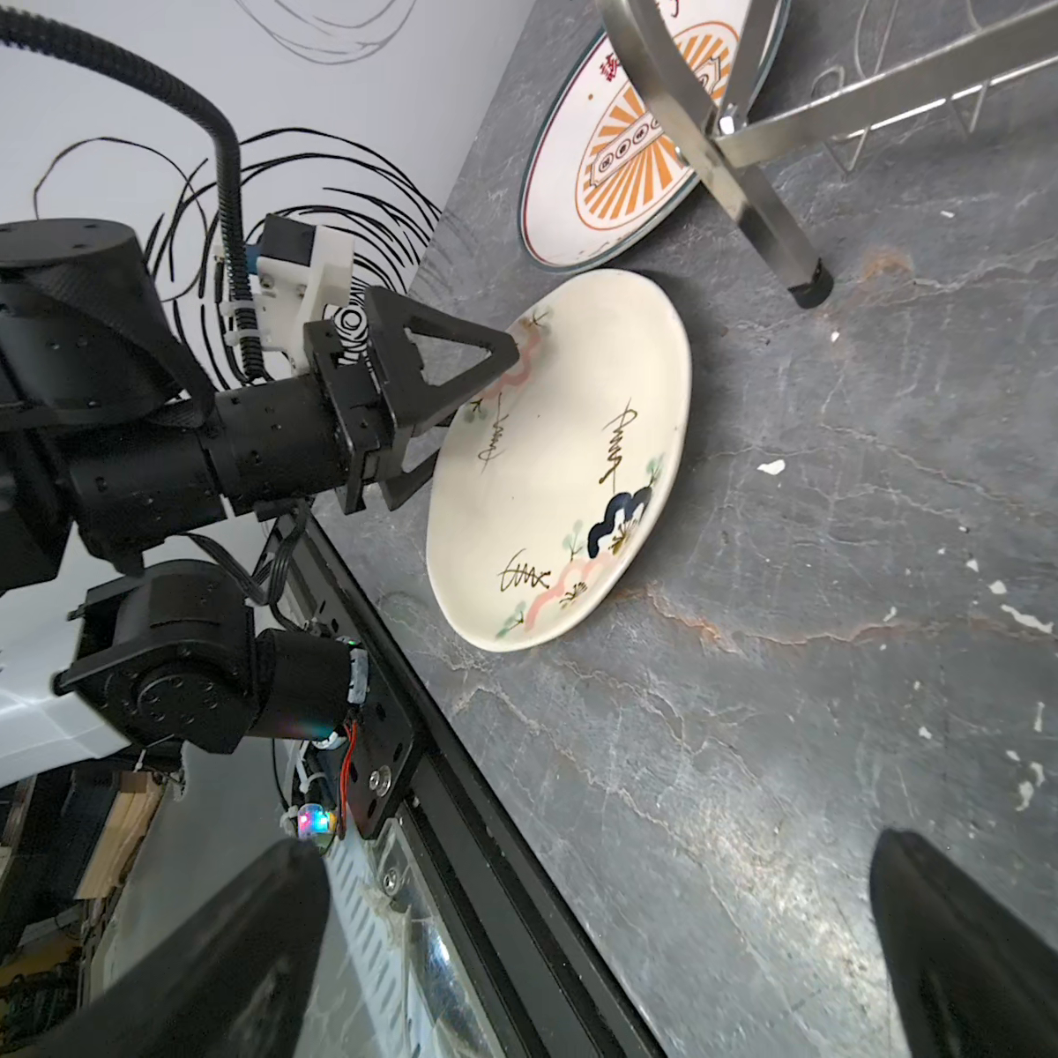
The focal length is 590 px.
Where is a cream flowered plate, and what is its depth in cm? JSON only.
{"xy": [559, 457], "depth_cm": 32.9}
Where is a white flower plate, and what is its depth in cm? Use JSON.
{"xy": [607, 174], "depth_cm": 37.6}
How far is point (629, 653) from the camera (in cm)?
25.9
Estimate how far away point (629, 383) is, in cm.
30.2
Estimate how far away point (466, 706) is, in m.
0.33
